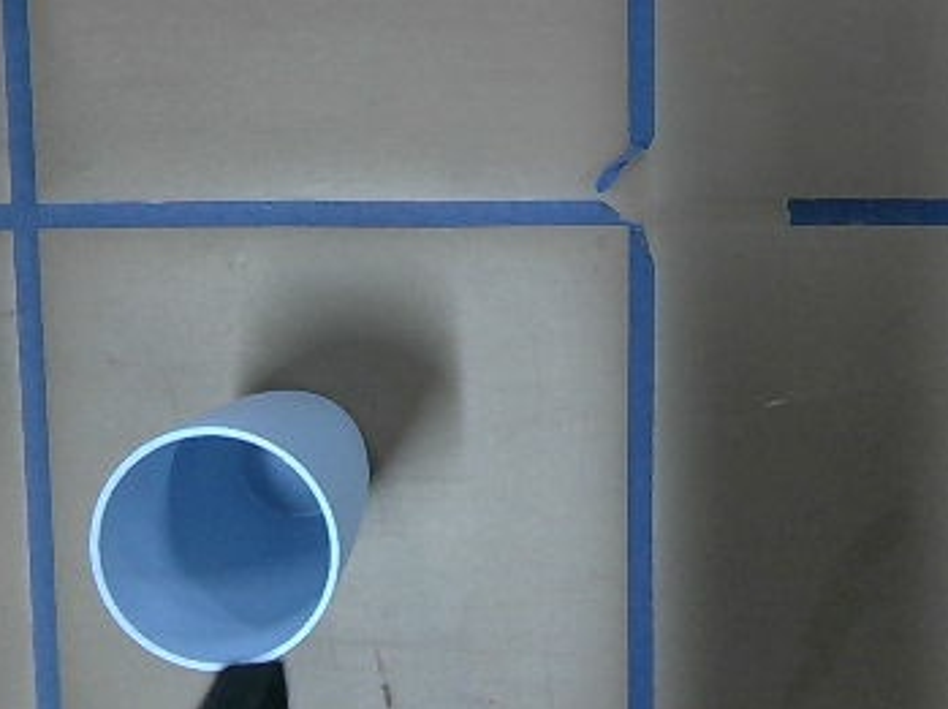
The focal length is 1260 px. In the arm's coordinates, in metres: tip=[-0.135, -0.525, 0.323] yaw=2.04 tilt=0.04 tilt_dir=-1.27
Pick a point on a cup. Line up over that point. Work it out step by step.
Cup: pixel (224, 533)
Going straight down, the gripper lands at: (648, 284)
Offset right in the image: about -0.159 m
Offset up in the image: about -0.088 m
Image right, in the arm's axes = (cos(yaw), sin(yaw)) = (cos(2.04), sin(2.04)) = (-0.452, 0.892)
Image up, in the arm's axes = (-sin(yaw), cos(yaw)) = (-0.892, -0.452)
Move = offset right * image right + offset up * image up = -0.159 * (-0.452, 0.892) + (-0.088) * (-0.892, -0.452) = (0.150, -0.102) m
New position = tip + move = (-0.135, -0.525) + (0.150, -0.102) = (0.015, -0.627) m
Length of the move = sqrt(0.150^2 + (-0.102)^2) = 0.181 m
Lined up already (within 0.02 m)? 0.181 >= 0.02, so no
